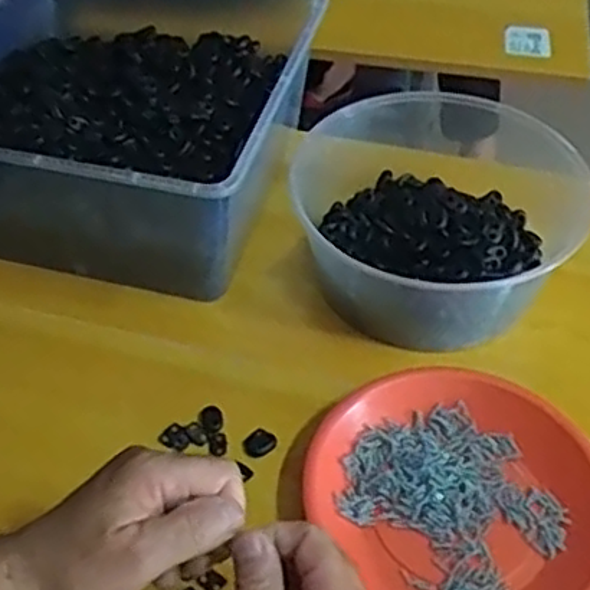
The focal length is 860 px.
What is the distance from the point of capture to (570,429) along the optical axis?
23.90 inches

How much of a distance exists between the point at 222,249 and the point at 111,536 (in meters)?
0.305

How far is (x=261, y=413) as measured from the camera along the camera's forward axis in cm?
63.1

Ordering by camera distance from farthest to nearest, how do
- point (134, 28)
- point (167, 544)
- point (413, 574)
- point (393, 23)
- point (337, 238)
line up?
point (393, 23), point (134, 28), point (337, 238), point (413, 574), point (167, 544)

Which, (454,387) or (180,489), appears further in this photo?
(454,387)

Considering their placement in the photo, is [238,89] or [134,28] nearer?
[238,89]

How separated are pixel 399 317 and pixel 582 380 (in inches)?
6.09

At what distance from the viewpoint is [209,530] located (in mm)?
423

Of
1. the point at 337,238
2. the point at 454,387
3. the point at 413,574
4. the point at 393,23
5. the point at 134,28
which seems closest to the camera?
the point at 413,574

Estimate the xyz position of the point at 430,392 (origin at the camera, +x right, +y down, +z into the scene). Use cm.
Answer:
(9.8, 7.0, 62.8)

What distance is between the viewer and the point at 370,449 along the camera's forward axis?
23.70 inches

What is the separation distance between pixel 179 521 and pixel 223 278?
0.304 meters

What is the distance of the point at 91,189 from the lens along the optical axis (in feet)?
2.021

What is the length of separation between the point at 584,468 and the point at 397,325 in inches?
6.61

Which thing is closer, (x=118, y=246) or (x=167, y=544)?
(x=167, y=544)

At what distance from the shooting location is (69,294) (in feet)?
2.218

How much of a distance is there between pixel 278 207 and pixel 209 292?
0.403 feet

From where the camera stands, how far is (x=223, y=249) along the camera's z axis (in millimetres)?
667

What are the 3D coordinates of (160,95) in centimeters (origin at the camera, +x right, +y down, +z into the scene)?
(-12.4, -18.4, 78.2)

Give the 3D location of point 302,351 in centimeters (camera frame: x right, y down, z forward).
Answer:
(0.6, 4.5, 68.4)

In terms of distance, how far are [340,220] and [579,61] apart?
45.4 cm

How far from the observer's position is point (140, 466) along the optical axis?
0.426m

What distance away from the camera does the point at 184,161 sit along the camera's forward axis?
28.38 inches
